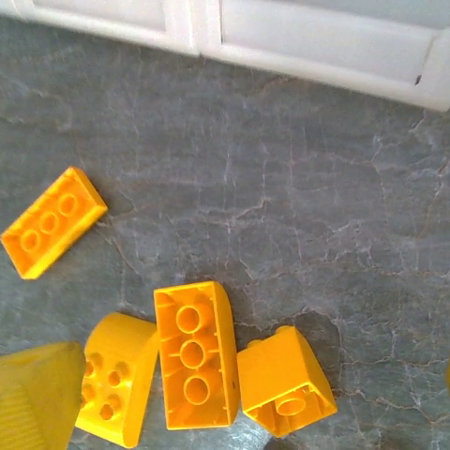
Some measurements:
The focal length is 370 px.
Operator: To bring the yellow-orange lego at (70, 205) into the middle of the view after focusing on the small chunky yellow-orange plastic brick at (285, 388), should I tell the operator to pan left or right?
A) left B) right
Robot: A)
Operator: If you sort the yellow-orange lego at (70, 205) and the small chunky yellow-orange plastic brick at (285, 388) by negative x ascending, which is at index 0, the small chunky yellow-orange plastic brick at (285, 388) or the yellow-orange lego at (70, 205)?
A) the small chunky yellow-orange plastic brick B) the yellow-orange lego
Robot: A)
